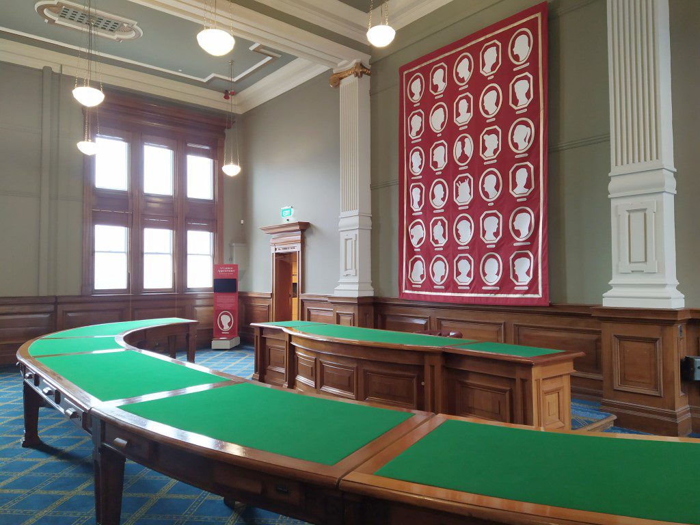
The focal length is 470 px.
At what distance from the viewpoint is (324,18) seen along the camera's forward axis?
22.0 feet

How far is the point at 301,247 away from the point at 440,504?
7.59m

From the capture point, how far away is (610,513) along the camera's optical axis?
106 centimetres

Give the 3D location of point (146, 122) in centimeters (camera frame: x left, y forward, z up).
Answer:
(395, 916, 273)

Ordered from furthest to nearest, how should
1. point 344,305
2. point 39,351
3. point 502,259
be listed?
point 344,305 > point 502,259 > point 39,351

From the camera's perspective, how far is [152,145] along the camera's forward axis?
368 inches

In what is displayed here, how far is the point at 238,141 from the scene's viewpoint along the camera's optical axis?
1045cm

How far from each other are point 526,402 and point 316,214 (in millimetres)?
5944

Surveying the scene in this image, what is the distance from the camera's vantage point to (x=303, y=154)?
871 cm

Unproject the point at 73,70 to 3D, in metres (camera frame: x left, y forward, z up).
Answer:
(4.88, 8.32, 3.38)

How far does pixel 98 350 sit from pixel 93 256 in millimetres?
5829

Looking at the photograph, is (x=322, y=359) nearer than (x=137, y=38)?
Yes

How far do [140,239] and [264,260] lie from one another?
239 cm

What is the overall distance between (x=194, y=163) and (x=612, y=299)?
8302mm

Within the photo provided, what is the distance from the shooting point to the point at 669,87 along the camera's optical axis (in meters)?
4.28

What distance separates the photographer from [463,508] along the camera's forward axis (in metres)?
1.10

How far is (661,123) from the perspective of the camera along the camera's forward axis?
4.14m

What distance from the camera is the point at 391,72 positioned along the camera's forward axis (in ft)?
23.3

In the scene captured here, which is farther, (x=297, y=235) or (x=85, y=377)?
(x=297, y=235)

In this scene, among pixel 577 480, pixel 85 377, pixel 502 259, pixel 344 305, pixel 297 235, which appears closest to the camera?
pixel 577 480

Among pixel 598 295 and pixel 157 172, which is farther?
pixel 157 172

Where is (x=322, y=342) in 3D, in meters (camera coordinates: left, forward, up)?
(0.24, 4.25, -0.72)

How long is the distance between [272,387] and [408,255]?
456 centimetres
